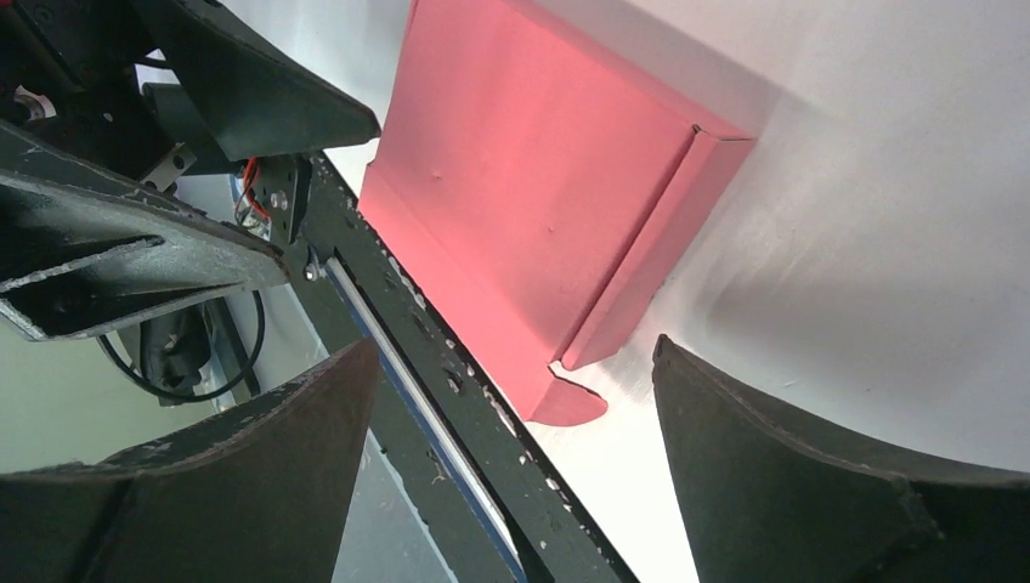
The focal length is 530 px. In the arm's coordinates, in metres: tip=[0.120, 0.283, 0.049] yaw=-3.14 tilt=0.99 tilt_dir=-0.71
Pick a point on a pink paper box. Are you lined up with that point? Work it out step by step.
Pink paper box: pixel (552, 169)
Spot straight below the gripper: (549, 338)
Error right in the picture ~ -0.005 m
Error up in the picture ~ 0.049 m
Picture right, in the arm's axes = (cos(yaw), sin(yaw)) = (cos(-3.14), sin(-3.14)) = (-1.000, -0.002)
Picture up, in the arm's axes = (-sin(yaw), cos(yaw)) = (0.002, -1.000)
Move = error right * picture right + error up * picture up = -0.005 * (-1.000, -0.002) + 0.049 * (0.002, -1.000) = (0.005, -0.049) m
Goal = tip + move = (0.120, 0.283) + (0.005, -0.049) = (0.125, 0.234) m
Distance to move = sqrt(0.005**2 + (-0.049)**2) = 0.049 m
Lined up (within 0.02 m)? 0.049 >= 0.02, so no
